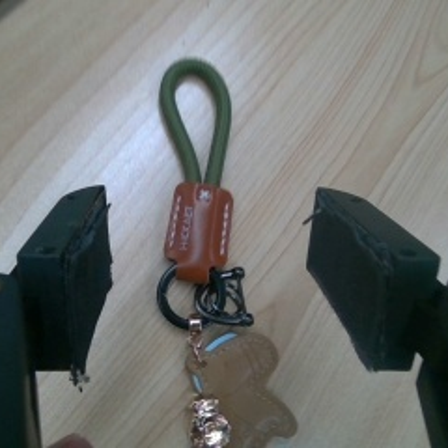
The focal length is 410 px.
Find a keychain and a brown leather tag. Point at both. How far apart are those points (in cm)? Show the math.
Keychain: at (241, 415), depth: about 15.6 cm
Brown leather tag: at (200, 221), depth: about 16.4 cm
Gap in the image plane: about 7.7 cm
Depth gap = 16.4 - 15.6 = 0.8 cm
Straight-line distance = sqrt(gap in the image plane^2 + depth gap^2) = sqrt(7.7^2 + 0.8^2) = 7.7 cm
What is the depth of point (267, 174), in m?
0.18
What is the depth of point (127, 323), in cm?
16.2
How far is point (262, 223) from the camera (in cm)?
17.9
